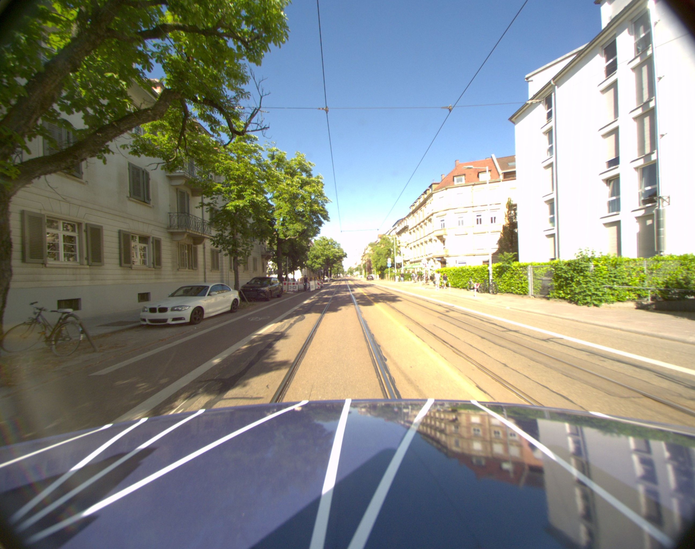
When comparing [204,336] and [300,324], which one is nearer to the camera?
[204,336]

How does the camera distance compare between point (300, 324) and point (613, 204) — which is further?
point (613, 204)

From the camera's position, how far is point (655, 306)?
32.5ft

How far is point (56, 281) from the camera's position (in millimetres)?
8606

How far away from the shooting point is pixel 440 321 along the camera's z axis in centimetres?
795

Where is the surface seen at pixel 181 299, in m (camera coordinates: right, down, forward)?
(-6.07, 0.81, 8.85)

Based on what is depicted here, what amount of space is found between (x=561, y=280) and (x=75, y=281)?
65.8ft

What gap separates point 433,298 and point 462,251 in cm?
2860

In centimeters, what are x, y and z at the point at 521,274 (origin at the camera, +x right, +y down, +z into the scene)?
(987, -19, 1394)

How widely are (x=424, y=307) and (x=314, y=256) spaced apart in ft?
123

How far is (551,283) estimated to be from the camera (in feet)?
37.9

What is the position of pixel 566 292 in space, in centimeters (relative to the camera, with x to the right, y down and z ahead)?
(995, 72, 1112)

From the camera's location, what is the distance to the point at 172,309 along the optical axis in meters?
7.79

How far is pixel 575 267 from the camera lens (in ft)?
34.7

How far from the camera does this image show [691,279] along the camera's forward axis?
33.0 ft

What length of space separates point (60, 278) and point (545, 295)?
20.7 metres

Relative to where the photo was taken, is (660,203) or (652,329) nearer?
(652,329)

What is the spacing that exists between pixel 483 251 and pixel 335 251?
1375 inches

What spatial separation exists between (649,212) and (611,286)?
691 cm

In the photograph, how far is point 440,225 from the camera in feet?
137

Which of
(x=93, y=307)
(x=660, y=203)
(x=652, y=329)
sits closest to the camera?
(x=652, y=329)

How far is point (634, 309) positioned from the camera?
957 cm

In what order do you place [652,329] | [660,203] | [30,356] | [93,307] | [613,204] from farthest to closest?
1. [613,204]
2. [660,203]
3. [93,307]
4. [652,329]
5. [30,356]
